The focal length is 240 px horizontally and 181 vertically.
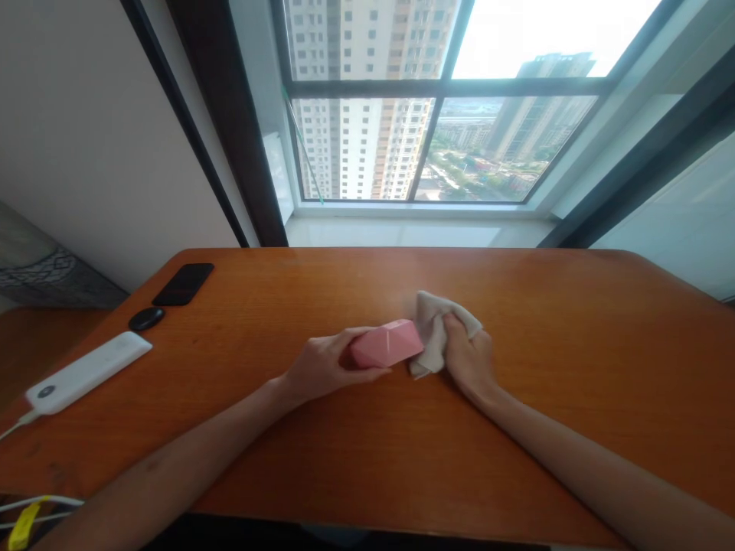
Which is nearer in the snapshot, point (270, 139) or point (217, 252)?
point (217, 252)

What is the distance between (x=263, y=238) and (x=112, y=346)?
1.621 ft

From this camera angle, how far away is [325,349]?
0.30 metres

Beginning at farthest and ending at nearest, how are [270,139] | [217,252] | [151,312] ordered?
[270,139], [217,252], [151,312]

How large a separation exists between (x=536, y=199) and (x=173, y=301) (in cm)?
266.5

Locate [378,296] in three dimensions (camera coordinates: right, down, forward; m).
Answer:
(0.020, 0.057, 0.497)

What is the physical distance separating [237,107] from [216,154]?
0.424 feet

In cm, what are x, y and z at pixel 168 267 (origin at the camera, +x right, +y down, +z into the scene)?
(-51.1, -2.8, 54.3)

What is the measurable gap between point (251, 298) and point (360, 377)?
0.31 m

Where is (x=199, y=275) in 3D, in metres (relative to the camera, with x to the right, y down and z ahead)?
(-0.412, 0.000, 0.527)

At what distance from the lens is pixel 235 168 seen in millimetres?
533

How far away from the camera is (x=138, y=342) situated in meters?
0.37

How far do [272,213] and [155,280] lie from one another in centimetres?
37.7

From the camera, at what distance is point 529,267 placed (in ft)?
1.99

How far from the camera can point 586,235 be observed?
790 mm

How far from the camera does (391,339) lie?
1.030 ft

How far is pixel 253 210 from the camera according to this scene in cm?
63.7

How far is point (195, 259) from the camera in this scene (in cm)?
57.8

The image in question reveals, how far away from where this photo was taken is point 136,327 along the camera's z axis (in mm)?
398

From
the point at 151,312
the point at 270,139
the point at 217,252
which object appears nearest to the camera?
the point at 151,312

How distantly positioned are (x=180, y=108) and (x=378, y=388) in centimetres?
68.0
